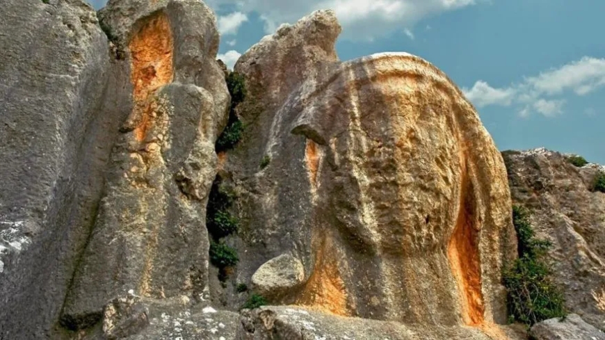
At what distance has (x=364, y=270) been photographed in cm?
1080

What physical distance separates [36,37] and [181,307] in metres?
5.18

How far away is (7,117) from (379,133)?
21.8 feet

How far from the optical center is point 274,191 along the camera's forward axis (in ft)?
38.9

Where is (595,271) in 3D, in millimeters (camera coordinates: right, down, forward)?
(6330, 2192, 12773)

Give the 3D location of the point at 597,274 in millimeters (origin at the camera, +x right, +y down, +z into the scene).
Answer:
(6344, 2242, 12711)

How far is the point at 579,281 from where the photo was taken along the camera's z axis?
12.6 metres

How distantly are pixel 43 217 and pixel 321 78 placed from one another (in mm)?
6656

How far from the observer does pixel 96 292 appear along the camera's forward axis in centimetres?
884

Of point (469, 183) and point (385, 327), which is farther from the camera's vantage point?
point (469, 183)

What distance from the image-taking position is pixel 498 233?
507 inches

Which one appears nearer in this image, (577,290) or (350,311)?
(350,311)

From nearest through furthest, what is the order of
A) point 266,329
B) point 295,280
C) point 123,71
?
1. point 266,329
2. point 295,280
3. point 123,71

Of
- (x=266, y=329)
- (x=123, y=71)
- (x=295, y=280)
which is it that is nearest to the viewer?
(x=266, y=329)

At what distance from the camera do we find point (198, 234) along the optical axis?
1005 cm

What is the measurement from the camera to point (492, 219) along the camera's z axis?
42.2 feet

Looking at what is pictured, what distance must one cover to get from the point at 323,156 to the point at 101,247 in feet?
15.2

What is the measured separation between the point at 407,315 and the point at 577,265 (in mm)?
4817

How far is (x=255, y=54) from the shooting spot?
14719 mm

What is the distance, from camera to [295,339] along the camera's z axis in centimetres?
812

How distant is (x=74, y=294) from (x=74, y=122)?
273 centimetres

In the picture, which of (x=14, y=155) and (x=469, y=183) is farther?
(x=469, y=183)

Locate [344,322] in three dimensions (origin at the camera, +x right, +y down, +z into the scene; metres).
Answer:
(0.65, 2.37, 9.15)
